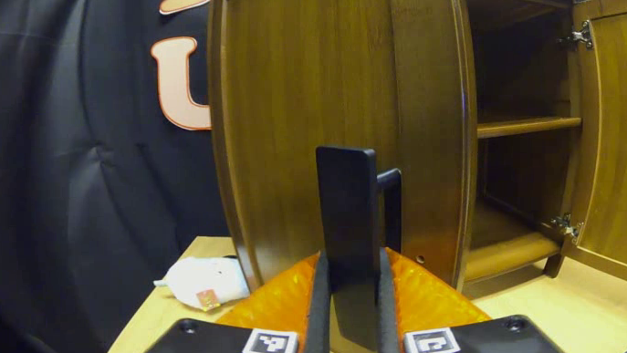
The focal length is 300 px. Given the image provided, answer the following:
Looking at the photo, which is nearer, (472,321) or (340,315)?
(472,321)

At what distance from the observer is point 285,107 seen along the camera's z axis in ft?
0.75

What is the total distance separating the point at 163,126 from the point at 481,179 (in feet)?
3.17

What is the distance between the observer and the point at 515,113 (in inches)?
20.44

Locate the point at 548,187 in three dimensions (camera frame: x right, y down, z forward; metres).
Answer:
(0.469, 0.054, 0.455)

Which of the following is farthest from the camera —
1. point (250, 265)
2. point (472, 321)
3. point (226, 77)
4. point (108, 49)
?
point (108, 49)

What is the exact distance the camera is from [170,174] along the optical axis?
907 millimetres

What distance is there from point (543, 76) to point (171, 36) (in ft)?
3.30

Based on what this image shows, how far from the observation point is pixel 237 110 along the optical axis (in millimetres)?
298

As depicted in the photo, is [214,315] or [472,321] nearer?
[472,321]

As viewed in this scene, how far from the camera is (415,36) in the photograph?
5.01 inches

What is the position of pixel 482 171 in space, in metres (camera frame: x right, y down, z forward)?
(0.451, 0.004, 0.695)

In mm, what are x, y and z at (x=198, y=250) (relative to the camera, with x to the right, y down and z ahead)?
(-359, 275, 844)

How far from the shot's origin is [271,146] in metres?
0.26

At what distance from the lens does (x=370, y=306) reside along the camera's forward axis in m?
0.13

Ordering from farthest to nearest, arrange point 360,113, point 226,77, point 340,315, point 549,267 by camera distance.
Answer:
point 549,267 > point 226,77 > point 360,113 > point 340,315

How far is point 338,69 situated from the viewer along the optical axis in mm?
176

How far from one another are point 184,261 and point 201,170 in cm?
41.3

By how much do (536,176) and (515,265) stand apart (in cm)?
22.6

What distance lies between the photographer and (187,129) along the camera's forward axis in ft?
2.76

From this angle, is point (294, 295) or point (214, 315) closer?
point (294, 295)

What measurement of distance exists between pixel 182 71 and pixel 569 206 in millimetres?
1051

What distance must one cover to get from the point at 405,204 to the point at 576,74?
476mm
